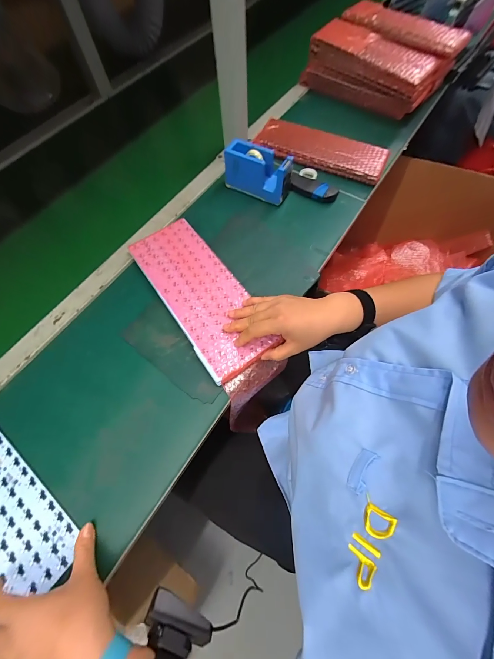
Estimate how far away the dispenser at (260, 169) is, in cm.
56.3
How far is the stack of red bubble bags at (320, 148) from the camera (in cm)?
62.4
